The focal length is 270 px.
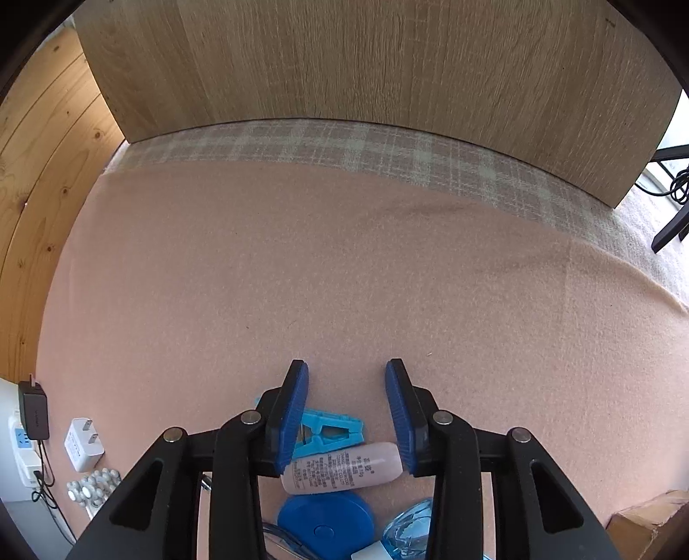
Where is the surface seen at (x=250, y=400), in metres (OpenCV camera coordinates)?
(-0.049, 0.053, 0.125)

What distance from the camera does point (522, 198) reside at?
0.140 metres

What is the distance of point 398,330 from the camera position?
127mm

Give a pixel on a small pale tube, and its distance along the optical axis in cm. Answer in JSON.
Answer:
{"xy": [342, 467], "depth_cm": 9.7}

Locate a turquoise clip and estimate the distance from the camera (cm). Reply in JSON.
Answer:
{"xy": [328, 432], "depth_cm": 10.5}

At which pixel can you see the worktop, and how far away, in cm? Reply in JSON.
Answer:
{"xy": [301, 258], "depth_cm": 14.2}

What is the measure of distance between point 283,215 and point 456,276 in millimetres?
104

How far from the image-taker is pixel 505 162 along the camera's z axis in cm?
15.0

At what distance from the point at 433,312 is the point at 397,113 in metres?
0.154

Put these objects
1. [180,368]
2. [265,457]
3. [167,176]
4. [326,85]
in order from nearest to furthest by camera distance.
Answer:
[265,457]
[180,368]
[326,85]
[167,176]

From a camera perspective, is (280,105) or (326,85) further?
(280,105)

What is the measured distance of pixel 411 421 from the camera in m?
0.074

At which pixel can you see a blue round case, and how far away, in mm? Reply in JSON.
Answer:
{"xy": [324, 523], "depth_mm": 90}

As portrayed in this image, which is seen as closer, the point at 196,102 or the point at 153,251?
the point at 153,251

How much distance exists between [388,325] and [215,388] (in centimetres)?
10.0

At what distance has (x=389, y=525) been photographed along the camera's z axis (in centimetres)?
9.9

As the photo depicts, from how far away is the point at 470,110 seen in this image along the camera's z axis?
140mm

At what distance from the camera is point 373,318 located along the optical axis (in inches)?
5.12

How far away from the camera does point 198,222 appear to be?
0.158 meters

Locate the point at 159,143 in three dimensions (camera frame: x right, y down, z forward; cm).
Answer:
(-20.5, -17.1, 20.0)

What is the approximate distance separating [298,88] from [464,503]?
0.833 feet
